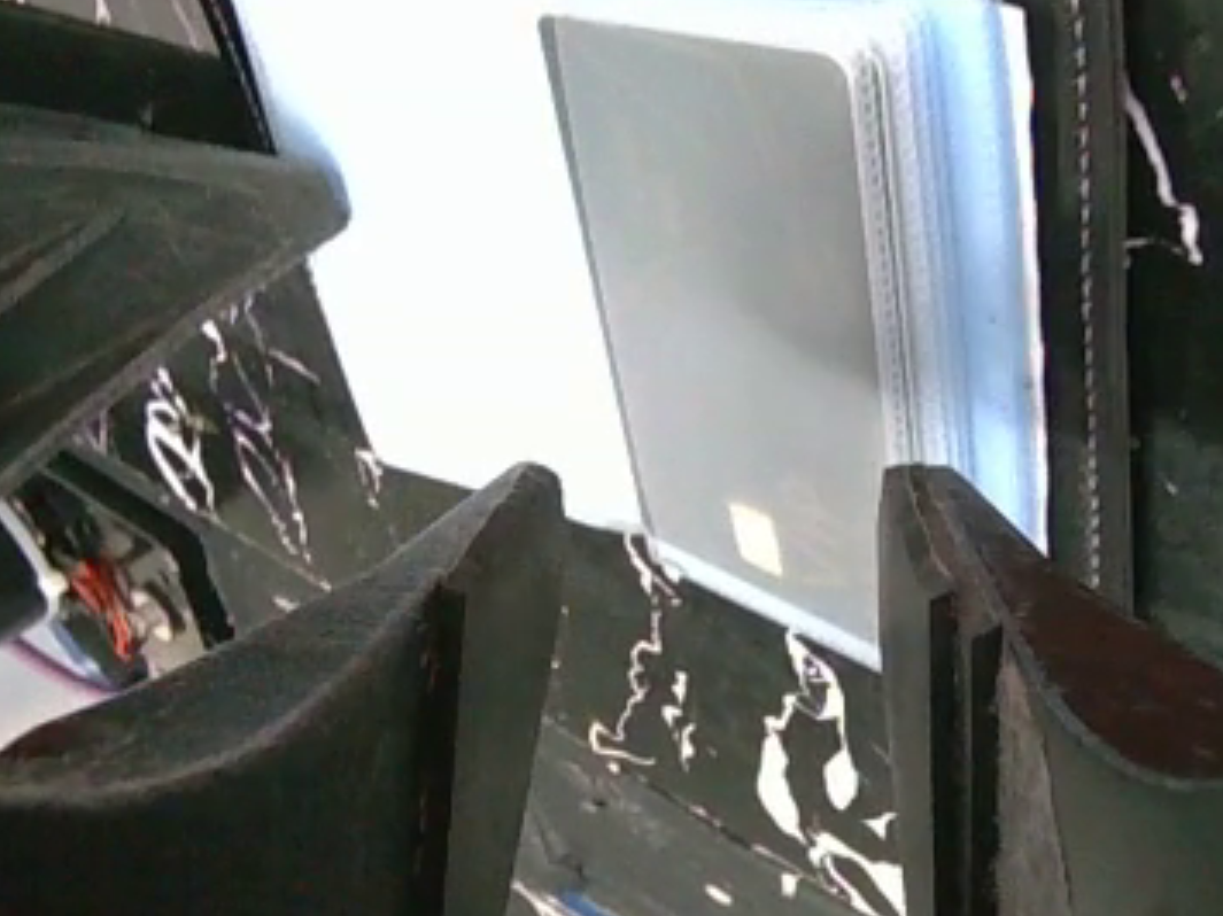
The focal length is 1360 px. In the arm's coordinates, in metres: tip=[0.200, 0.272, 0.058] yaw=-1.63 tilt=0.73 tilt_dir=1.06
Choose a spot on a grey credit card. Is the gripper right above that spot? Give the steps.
Grey credit card: pixel (721, 308)
Spot straight below the gripper: (871, 368)
Offset right in the image ≈ -0.024 m
Offset up in the image ≈ 0.000 m
Image right, in the arm's axes = (cos(yaw), sin(yaw)) = (cos(-1.63), sin(-1.63)) = (-0.059, -0.998)
Image up, in the arm's axes = (-sin(yaw), cos(yaw)) = (0.998, -0.059)
Move = offset right × image right + offset up × image up = -0.024 × (-0.059, -0.998) + 0.000 × (0.998, -0.059) = (0.001, 0.024) m
New position = tip + move = (0.200, 0.272) + (0.001, 0.024) = (0.201, 0.296) m
Length of the move = √(0.001² + 0.024²) = 0.024 m
Lined up (within 0.02 m)? 0.024 ≥ 0.02, so no
